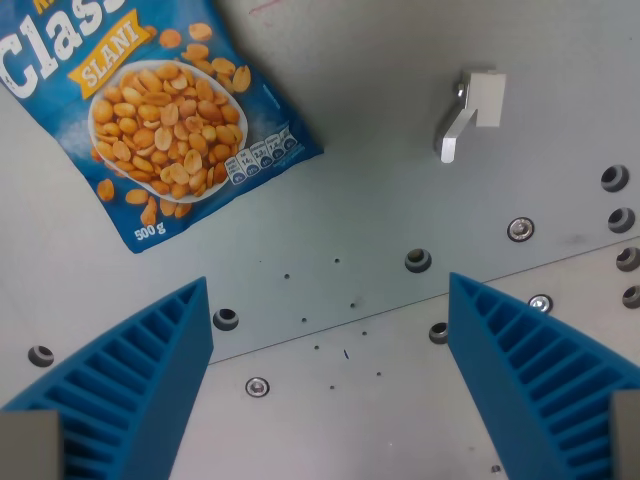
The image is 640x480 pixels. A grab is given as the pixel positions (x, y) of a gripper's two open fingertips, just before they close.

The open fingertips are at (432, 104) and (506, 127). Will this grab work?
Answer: Yes

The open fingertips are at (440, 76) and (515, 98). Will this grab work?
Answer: Yes

